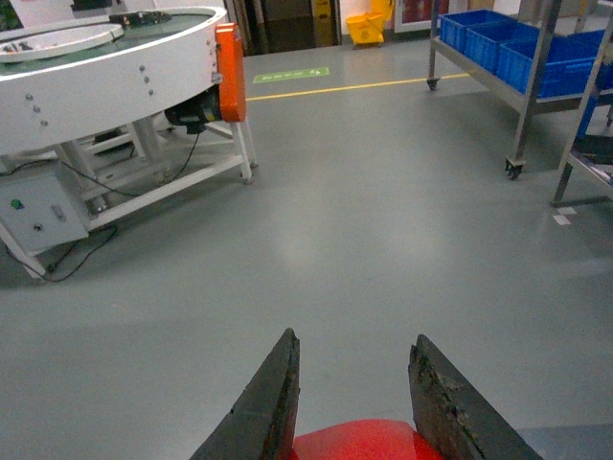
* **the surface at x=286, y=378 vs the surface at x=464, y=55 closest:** The surface at x=286, y=378.
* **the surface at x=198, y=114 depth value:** 1.8 meters.
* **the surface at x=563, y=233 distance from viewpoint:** 1.6 meters.
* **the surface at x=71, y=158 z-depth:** 1.9 meters.
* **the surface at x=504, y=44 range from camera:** 2.0 meters.
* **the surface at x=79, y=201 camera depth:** 1.7 meters.
